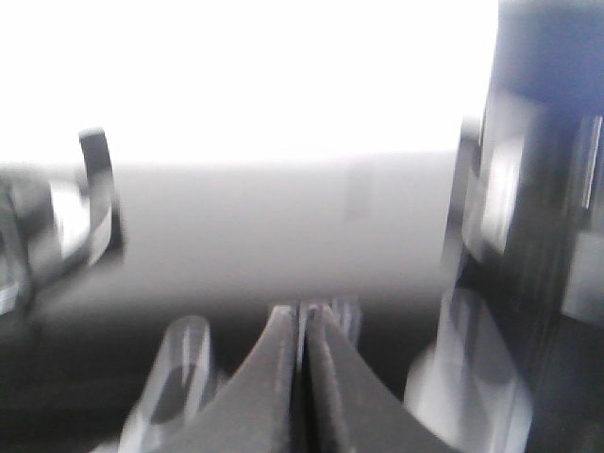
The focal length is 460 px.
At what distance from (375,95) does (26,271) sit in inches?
16.28

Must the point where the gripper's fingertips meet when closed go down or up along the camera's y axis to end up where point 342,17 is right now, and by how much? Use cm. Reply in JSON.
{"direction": "up", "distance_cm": 24.3}

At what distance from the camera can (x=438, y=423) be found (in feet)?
0.640

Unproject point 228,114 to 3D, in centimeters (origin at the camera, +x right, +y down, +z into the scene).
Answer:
(-8.7, -11.0, 55.1)

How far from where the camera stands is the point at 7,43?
1.634 ft

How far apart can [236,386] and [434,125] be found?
0.552 meters

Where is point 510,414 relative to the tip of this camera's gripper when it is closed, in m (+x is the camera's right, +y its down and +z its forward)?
(0.090, 0.056, 0.086)

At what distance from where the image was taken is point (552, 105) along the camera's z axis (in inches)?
10.50

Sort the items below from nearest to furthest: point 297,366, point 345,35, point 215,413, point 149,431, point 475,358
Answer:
1. point 215,413
2. point 297,366
3. point 149,431
4. point 475,358
5. point 345,35

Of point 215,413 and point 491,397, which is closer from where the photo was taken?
point 215,413

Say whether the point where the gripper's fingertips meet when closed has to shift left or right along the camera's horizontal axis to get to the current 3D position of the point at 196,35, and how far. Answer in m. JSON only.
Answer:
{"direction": "left", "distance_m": 0.115}

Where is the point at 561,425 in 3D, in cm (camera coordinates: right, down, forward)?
(10.9, 9.1, 19.7)

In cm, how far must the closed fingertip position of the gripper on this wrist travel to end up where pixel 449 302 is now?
17.8

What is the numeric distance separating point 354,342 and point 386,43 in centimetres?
39.5

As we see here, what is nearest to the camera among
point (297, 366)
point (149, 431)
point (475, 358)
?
point (297, 366)

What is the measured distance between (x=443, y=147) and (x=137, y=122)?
1.174 ft

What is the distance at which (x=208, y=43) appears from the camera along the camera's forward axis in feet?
1.695

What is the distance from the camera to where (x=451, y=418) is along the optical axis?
7.78 inches

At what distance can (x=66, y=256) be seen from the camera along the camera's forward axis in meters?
0.294

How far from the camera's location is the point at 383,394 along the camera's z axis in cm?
7.6

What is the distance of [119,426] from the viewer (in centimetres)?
19.1

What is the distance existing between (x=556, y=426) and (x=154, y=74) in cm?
48.9

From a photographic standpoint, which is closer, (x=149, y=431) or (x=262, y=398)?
(x=262, y=398)

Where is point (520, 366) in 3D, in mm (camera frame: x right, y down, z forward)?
(105, 77, 226)

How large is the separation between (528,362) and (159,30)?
18.40 inches

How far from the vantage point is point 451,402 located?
0.205 metres

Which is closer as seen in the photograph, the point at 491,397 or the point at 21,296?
the point at 491,397
